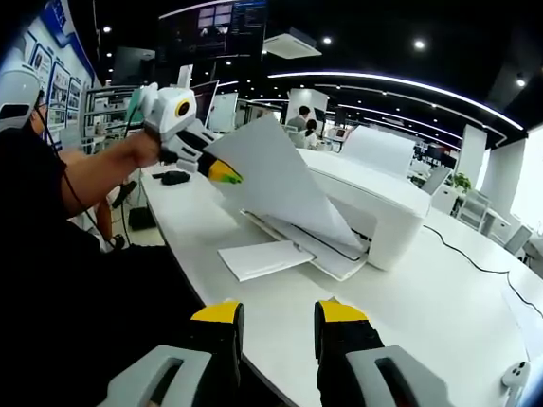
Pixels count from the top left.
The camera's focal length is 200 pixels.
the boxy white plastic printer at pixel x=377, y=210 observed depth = 0.8 feet
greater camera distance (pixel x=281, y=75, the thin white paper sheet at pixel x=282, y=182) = pixel x=281, y=75
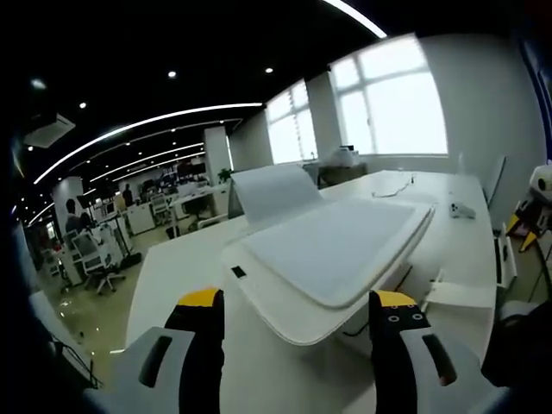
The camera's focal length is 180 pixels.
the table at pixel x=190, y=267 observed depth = 1.8 feet
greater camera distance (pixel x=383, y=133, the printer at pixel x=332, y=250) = pixel x=383, y=133
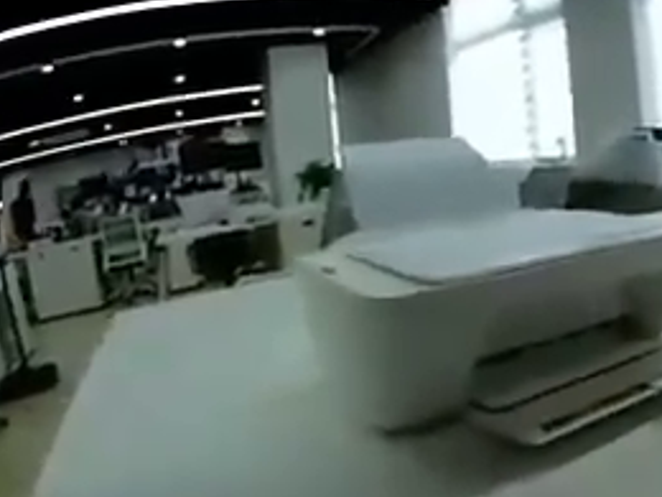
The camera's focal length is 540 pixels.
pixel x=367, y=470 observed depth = 1.4 feet
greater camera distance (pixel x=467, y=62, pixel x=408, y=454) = pixel x=467, y=62
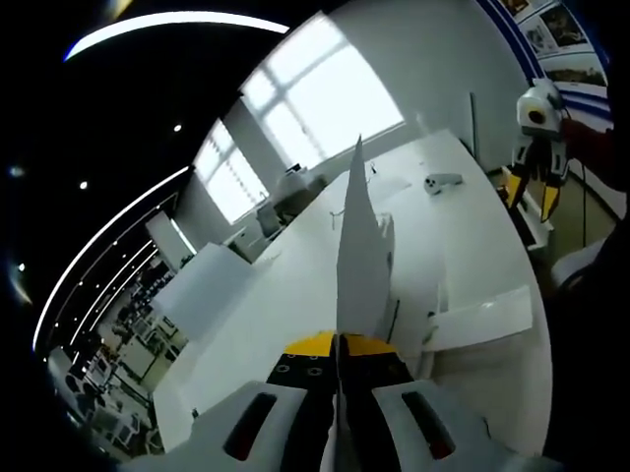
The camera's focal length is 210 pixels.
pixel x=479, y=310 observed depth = 0.7 feet
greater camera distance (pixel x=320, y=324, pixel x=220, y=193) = pixel x=220, y=193
